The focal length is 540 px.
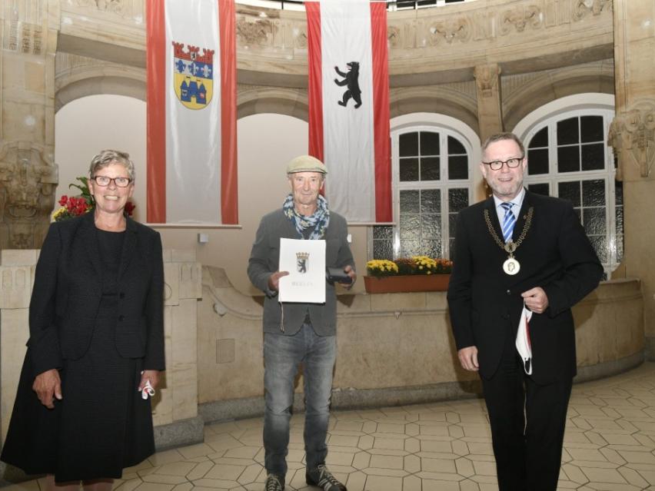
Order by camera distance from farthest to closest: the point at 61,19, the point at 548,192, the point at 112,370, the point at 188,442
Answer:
the point at 548,192, the point at 61,19, the point at 188,442, the point at 112,370

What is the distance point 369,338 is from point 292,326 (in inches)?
86.4

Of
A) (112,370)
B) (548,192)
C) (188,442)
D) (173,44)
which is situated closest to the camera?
(112,370)

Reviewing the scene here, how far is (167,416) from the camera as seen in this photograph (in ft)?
12.3

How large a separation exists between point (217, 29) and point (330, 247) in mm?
4634

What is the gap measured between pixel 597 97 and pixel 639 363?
15.1 ft

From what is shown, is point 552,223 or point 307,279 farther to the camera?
point 307,279

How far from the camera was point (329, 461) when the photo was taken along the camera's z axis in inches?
137

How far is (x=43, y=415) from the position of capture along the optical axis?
1.98 m

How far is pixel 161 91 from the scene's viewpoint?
6014 millimetres

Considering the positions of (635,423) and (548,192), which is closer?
(635,423)

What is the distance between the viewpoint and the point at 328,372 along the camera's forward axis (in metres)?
2.83

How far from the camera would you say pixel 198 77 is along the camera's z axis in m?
6.25

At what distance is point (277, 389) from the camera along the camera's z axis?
2734 millimetres

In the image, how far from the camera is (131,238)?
2.13 m

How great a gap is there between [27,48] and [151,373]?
6.75 metres

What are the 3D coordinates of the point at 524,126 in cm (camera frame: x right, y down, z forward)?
(351, -212, 963)

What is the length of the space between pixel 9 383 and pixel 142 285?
1712 mm

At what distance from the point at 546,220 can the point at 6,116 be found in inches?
284

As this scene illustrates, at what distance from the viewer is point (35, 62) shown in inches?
283

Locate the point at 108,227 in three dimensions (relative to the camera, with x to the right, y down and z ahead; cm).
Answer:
(-87, -7, 211)

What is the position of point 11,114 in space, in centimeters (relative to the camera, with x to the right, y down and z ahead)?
(-420, -174, 701)
